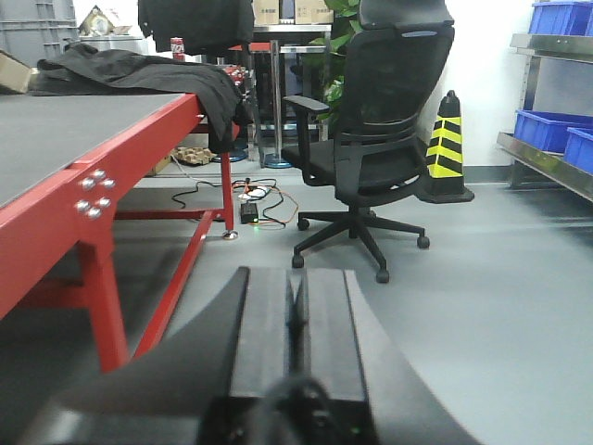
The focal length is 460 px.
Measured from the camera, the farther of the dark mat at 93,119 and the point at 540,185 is the point at 540,185.
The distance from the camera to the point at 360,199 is 5.6 ft.
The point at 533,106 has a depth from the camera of 8.4 ft.
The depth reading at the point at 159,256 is 6.6 ft.
